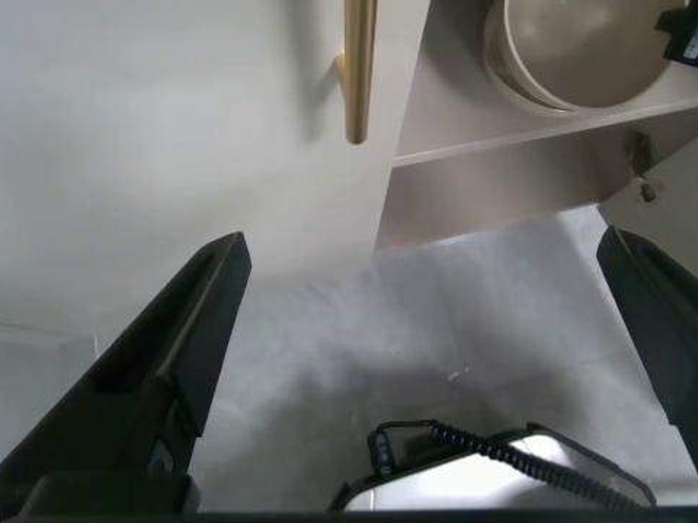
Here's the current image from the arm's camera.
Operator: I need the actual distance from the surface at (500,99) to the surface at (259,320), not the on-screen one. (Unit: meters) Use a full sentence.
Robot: The surface at (500,99) and the surface at (259,320) are 0.511 meters apart.
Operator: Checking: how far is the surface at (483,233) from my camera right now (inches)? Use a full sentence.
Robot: The surface at (483,233) sits 32.7 inches from the camera.
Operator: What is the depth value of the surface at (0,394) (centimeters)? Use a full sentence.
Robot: Seen from the camera, the surface at (0,394) lies at a depth of 55.7 centimeters.
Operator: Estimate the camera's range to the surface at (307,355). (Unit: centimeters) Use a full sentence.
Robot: Looking through the camera, the surface at (307,355) is about 79.1 centimeters away.
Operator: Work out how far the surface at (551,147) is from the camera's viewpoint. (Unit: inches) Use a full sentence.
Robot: The distance between the lens and the surface at (551,147) is 30.8 inches.
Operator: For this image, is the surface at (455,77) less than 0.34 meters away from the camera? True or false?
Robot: false
